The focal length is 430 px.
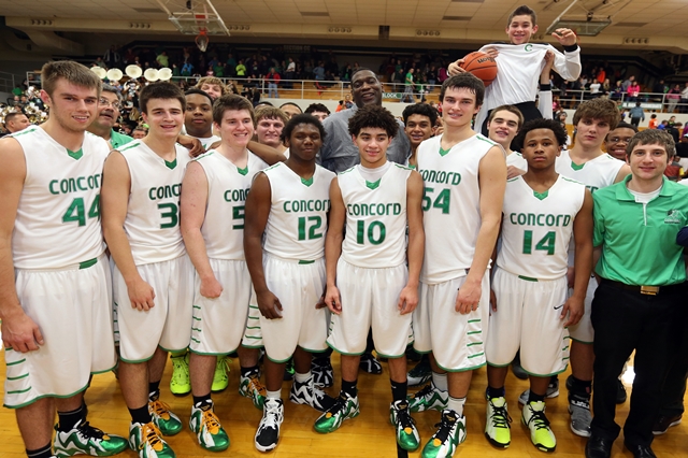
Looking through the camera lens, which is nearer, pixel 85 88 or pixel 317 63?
pixel 85 88

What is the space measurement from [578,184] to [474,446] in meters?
1.94

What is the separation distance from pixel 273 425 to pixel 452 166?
7.03ft

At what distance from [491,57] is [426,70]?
1821 cm

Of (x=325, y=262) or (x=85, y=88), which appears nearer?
(x=85, y=88)

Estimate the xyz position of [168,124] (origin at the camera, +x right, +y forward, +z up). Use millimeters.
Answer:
(-1111, 2736, 662)

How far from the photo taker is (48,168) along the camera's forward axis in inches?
94.2

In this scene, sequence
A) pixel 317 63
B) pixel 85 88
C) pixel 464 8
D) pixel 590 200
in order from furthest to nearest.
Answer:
pixel 317 63
pixel 464 8
pixel 590 200
pixel 85 88

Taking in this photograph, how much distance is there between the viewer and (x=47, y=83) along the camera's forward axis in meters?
2.37

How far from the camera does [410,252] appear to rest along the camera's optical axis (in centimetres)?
290

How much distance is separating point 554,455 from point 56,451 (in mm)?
3337

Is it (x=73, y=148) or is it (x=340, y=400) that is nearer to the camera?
(x=73, y=148)

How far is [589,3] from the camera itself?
15922 millimetres

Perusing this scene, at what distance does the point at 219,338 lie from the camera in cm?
299

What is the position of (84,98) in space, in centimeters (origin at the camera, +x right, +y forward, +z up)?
(-146, 243, 73)

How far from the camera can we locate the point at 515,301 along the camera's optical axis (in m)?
2.95

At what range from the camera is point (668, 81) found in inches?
870

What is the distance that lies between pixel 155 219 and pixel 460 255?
200cm

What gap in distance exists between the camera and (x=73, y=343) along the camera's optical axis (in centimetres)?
251

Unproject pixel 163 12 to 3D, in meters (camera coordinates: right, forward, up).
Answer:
(-7.95, 19.11, 9.56)

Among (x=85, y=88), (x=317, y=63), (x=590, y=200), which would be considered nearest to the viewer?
(x=85, y=88)

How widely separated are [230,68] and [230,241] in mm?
20028

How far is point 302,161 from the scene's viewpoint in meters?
3.00
